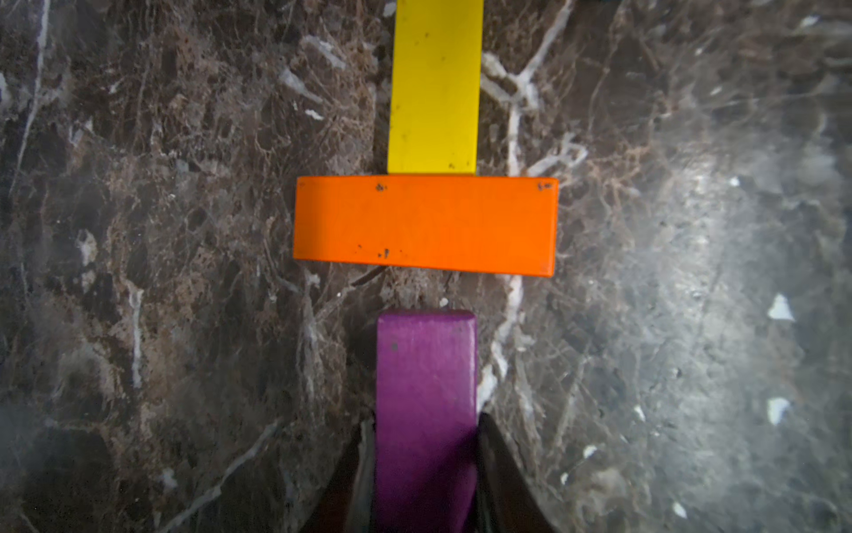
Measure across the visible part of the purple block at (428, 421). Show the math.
True span ≈ 2.9 cm
Edge pixels: (375, 421), (476, 422)
Apparent span = √((476 - 375)² + (422 - 421)²) = 101 px
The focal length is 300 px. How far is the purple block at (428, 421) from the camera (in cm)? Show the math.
Distance from the camera = focal length · true span / apparent span = 300 · 2.9 / 101 = 8.6 cm
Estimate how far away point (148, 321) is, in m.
0.137
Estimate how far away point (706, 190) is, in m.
0.095
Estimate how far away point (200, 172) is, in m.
0.134
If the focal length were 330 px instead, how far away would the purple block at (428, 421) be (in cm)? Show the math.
Distance from the camera = focal length · true span / apparent span = 330 · 2.9 / 101 = 9.5 cm
